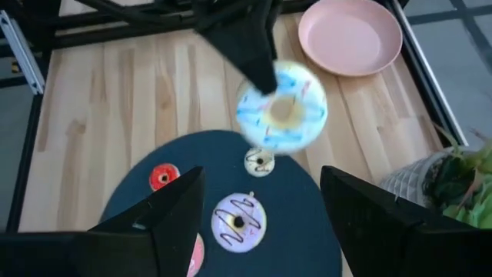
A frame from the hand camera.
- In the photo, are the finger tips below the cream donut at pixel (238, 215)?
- no
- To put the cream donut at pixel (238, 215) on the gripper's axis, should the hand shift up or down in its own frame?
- down
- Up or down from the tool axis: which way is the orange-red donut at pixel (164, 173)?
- down
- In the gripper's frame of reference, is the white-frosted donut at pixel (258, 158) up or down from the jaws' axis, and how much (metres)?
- down: 0.122 m
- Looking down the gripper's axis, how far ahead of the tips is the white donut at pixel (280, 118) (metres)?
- 0.124 m
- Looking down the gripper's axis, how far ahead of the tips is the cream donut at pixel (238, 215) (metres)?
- 0.214 m
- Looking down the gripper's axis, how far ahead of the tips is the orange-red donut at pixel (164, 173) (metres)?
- 0.267 m
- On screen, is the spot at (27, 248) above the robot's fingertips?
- no
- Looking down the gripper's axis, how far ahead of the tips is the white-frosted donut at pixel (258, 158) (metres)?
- 0.279 m
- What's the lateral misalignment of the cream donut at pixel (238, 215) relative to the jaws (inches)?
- left: 0.8 in
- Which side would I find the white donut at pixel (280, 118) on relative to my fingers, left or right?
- right
